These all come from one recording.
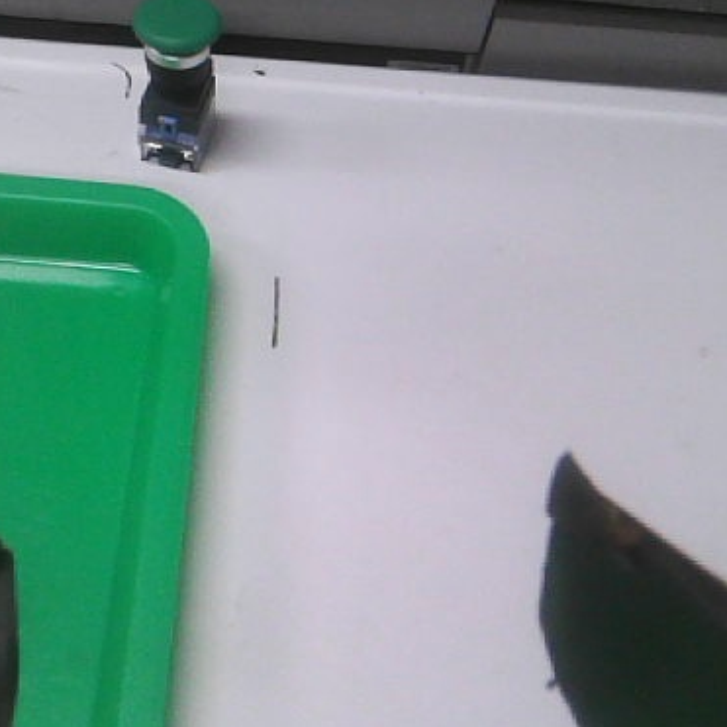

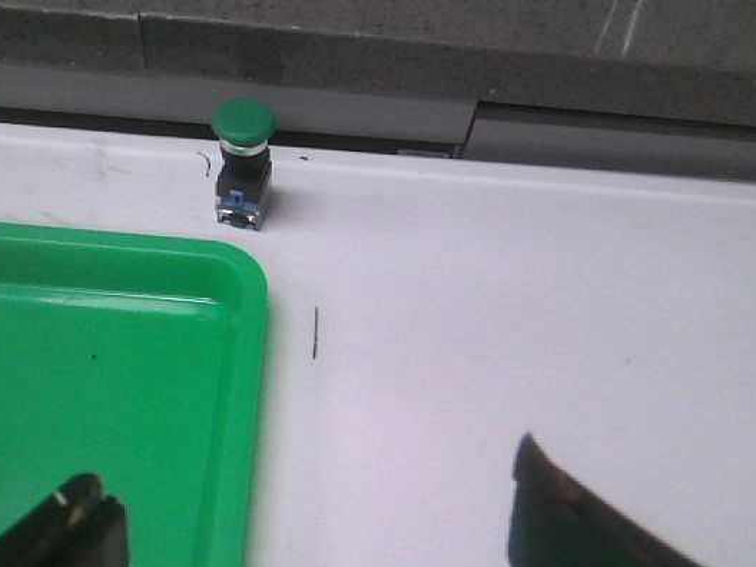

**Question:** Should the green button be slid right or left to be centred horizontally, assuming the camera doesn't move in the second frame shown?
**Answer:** right

